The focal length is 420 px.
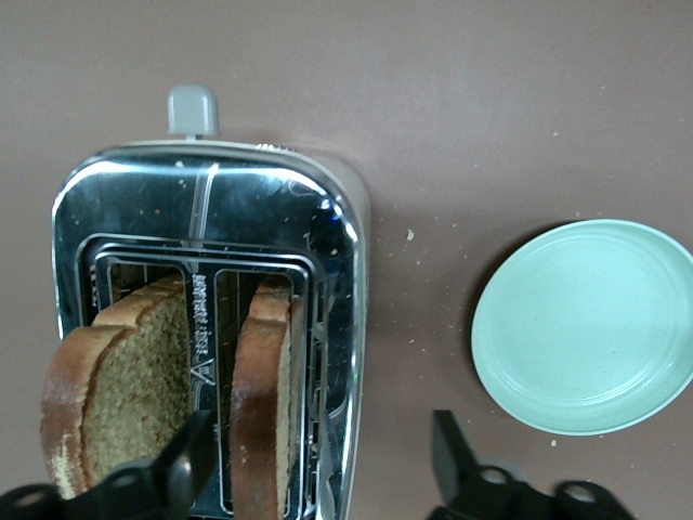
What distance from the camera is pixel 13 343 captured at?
416mm

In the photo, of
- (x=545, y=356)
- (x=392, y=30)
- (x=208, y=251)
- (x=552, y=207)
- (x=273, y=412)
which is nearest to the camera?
(x=273, y=412)

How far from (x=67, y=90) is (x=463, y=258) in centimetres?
37.0

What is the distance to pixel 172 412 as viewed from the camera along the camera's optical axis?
229 millimetres

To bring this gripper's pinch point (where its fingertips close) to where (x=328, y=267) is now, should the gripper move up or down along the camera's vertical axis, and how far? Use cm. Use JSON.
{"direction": "up", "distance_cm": 6.1}

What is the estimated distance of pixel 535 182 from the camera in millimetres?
351

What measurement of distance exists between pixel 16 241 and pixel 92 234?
27.7cm

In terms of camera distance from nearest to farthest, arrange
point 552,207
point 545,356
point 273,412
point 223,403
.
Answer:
point 273,412, point 223,403, point 552,207, point 545,356

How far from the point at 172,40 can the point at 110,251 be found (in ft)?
0.759

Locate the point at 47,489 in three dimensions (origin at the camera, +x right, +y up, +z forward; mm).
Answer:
(-75, -56, 104)

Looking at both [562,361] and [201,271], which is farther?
[562,361]

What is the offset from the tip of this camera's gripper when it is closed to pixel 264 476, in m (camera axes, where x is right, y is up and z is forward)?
(-0.024, -0.024, 0.006)

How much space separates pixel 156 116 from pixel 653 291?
452mm

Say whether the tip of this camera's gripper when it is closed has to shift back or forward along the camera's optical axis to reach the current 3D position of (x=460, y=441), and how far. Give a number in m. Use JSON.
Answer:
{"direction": "back", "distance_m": 0.035}

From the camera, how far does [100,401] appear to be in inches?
6.86

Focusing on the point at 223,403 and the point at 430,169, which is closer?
the point at 223,403

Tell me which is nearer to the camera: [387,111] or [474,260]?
[387,111]

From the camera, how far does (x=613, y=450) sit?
0.410 meters

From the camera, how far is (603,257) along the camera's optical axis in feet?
1.163

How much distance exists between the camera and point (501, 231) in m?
0.363

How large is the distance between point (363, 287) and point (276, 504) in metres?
0.102

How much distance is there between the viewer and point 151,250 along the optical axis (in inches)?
7.62

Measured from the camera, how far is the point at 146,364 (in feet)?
0.664

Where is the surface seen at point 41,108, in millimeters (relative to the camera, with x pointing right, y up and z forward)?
(-266, 134, 359)

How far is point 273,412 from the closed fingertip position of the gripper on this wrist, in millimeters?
21

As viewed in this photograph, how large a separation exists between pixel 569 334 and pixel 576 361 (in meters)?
0.028

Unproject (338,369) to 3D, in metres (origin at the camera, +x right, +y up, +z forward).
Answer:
(-0.006, -0.051, 0.205)
